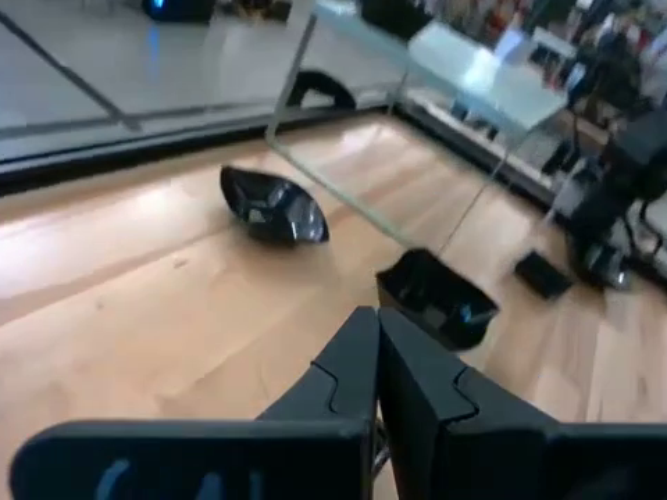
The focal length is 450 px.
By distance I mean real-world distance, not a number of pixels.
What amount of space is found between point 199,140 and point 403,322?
0.374 metres

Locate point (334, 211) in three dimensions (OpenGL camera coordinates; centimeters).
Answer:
(0.1, 3.7, -44.1)

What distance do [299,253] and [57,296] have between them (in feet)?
0.574

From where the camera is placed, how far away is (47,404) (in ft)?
0.686

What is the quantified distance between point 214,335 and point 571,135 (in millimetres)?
1583

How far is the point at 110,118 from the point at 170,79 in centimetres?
65.1

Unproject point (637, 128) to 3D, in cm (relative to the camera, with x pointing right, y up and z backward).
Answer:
(41.1, 16.4, -59.8)

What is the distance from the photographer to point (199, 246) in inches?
13.02

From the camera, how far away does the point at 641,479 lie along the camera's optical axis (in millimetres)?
36

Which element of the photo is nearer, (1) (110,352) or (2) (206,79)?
(1) (110,352)

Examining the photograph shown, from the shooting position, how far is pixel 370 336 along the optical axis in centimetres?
8.7

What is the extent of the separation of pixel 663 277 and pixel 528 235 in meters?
0.215

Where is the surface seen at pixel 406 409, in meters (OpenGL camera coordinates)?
(0.012, -0.027, -0.076)

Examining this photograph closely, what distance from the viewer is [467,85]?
1.270 ft

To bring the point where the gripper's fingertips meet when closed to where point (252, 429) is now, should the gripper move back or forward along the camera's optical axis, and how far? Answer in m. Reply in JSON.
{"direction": "back", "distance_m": 0.075}

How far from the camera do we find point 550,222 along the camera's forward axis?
652mm

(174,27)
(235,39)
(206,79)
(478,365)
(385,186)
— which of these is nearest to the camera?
(478,365)

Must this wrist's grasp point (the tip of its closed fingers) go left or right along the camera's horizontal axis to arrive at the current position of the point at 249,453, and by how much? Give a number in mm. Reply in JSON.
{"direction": "left", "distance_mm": 18}

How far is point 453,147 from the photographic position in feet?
2.335

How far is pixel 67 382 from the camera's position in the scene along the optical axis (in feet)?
0.722

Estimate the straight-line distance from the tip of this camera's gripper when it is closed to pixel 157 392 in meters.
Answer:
0.171

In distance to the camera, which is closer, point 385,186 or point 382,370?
point 382,370

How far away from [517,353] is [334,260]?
17.7cm

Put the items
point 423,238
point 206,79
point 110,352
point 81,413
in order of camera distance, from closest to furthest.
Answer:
point 81,413 → point 110,352 → point 423,238 → point 206,79

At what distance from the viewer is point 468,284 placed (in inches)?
14.59

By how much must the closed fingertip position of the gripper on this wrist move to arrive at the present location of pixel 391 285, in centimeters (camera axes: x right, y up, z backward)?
(3.3, -0.7, -23.6)

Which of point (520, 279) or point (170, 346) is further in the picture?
point (520, 279)
